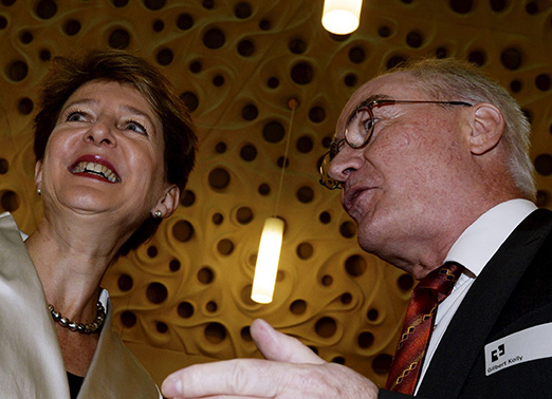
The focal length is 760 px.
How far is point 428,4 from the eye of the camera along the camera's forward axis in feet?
20.2

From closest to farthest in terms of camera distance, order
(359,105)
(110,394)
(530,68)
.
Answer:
1. (110,394)
2. (359,105)
3. (530,68)

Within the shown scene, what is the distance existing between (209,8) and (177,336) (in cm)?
277

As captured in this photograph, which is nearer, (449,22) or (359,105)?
(359,105)

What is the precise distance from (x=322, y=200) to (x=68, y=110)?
433 cm

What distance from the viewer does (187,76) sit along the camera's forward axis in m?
6.28

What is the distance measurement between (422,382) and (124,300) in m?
5.36

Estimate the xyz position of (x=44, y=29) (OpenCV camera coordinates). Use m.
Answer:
(-1.92, -1.42, 6.26)

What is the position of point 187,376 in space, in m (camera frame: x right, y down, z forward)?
(-0.10, 0.20, 0.85)

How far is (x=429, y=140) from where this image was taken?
213 centimetres

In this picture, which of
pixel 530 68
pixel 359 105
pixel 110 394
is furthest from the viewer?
pixel 530 68

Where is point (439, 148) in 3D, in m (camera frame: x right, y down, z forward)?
(0.43, -0.13, 2.10)

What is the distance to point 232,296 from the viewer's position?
254 inches

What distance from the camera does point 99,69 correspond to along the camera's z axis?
2.30m

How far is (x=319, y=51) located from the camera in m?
6.24

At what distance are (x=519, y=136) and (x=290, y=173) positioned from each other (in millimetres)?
4209

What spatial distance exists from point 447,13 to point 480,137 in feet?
13.9

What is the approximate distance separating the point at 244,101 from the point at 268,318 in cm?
181

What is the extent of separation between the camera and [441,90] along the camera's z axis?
227cm

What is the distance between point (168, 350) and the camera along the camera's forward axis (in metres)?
6.59

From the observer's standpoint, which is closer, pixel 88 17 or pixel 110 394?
pixel 110 394

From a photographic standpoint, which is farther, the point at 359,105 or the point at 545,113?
the point at 545,113

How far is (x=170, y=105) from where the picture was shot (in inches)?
91.4
